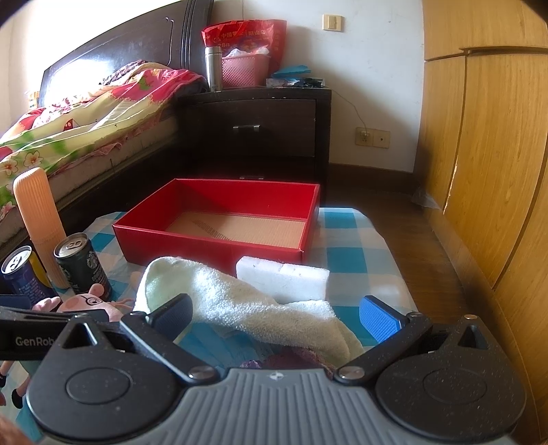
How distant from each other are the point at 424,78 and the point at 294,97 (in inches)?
26.91

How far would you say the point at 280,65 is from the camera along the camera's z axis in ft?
3.072

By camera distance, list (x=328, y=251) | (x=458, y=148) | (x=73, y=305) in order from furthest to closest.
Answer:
(x=458, y=148) → (x=328, y=251) → (x=73, y=305)

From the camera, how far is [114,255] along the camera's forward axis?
0.364 metres

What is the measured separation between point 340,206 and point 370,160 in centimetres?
33.0

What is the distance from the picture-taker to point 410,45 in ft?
2.559

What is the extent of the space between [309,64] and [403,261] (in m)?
0.911

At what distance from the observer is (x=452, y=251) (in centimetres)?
70.3

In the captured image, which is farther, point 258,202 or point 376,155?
point 376,155

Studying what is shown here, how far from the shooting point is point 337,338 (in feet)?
0.605

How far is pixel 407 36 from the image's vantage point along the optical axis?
761 millimetres

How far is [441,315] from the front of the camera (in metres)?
0.549

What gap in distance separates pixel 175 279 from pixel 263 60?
99.0 cm

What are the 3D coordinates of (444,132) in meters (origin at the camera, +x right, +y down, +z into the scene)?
(0.614, -0.385, 0.730)

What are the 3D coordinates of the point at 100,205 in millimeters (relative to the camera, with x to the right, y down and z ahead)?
(-436, -80, 518)

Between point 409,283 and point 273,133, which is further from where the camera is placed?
point 273,133

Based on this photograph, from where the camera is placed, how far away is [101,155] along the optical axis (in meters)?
0.492

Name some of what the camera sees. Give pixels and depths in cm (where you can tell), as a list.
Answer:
- white sponge block (284, 277): 24.4 cm
- empty red box (223, 223): 43.4 cm
- dark nightstand (260, 126): 76.6 cm
- wooden wardrobe (486, 136)
- white towel (239, 301): 16.9 cm
